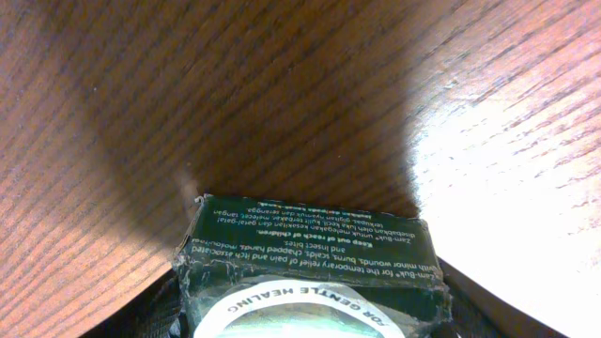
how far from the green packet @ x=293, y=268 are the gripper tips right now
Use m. 0.034
